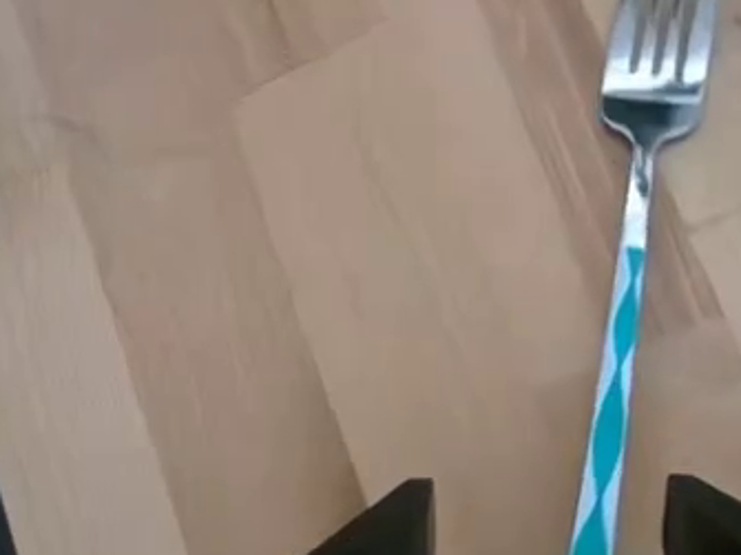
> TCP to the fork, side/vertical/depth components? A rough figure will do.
Right by 3 cm, then up by 8 cm, then forward by 8 cm.
